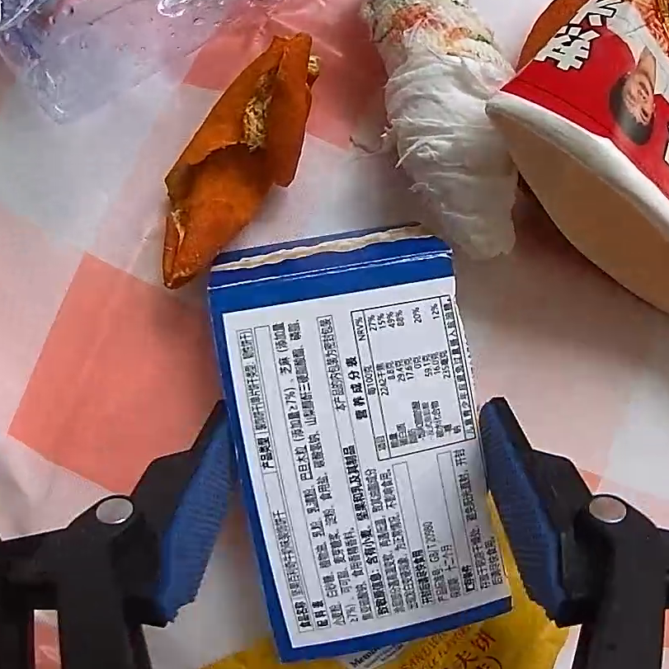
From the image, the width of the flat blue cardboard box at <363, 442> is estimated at 5.5 cm.
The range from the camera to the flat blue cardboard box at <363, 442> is 10.9 cm.
